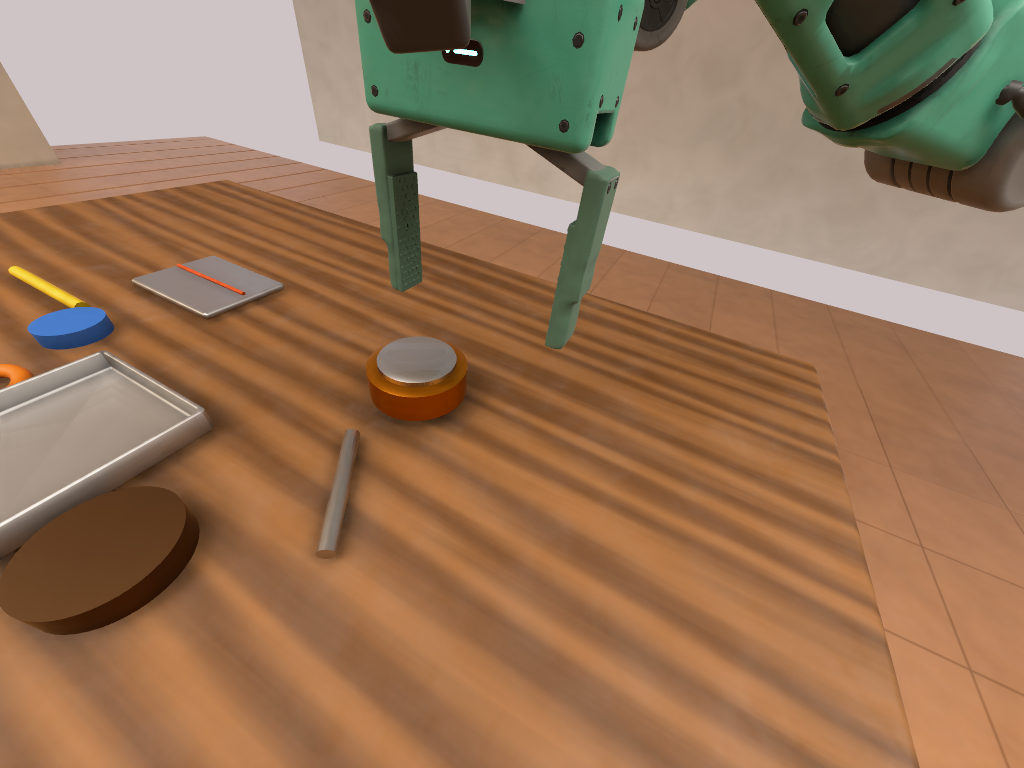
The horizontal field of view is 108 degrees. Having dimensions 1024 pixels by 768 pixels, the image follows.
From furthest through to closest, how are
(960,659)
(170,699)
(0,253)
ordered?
(960,659) → (0,253) → (170,699)

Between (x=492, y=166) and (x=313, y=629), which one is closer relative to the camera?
(x=313, y=629)

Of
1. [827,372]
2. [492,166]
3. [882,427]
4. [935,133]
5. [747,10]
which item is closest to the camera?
[935,133]

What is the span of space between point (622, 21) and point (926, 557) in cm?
193.8

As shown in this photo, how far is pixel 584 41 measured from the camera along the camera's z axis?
127 mm

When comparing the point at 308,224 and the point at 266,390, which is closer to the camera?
the point at 266,390

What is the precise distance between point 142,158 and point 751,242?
640.3cm

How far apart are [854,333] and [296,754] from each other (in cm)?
343.5

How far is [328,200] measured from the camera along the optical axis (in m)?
3.494

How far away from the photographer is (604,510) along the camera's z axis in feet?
1.206

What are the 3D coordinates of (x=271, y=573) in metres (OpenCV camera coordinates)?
(-0.190, 0.149, 0.293)

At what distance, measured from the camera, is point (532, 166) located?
4396 mm

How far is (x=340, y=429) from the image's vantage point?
1.343 feet

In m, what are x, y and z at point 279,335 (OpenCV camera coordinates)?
(-0.330, -0.069, 0.526)

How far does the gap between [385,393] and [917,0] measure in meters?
0.438

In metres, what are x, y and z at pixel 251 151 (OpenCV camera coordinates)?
(-3.239, -2.890, 4.615)

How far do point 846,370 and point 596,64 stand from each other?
2.790 m

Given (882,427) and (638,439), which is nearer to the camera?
(638,439)

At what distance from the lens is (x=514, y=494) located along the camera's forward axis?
0.370 m

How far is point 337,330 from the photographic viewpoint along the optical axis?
1.806ft

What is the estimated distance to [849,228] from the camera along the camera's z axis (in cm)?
343.2

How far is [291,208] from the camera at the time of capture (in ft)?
3.032

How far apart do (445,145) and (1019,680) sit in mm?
5804
